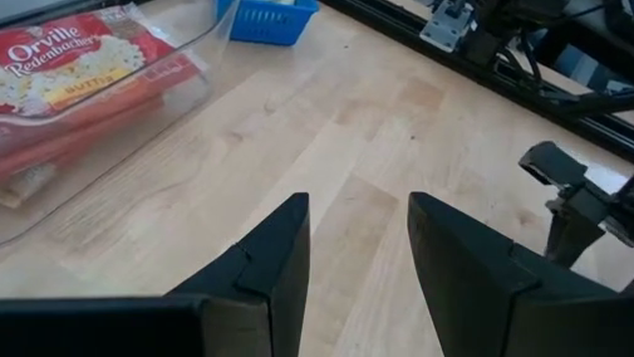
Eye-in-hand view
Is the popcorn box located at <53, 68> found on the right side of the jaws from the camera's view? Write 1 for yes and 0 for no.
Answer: 0
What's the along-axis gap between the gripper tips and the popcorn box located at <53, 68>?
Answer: 0.183 meters.
